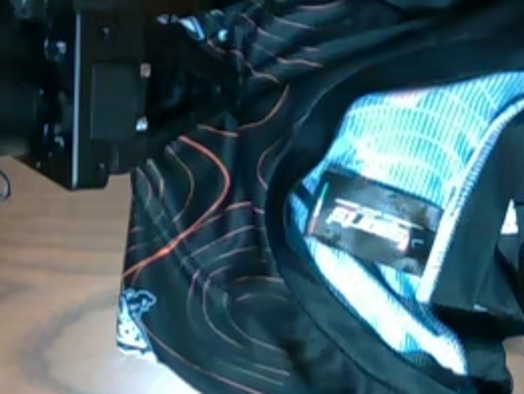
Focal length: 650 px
- the dark label span: 2 inches
- the dark label camera depth: 11 inches
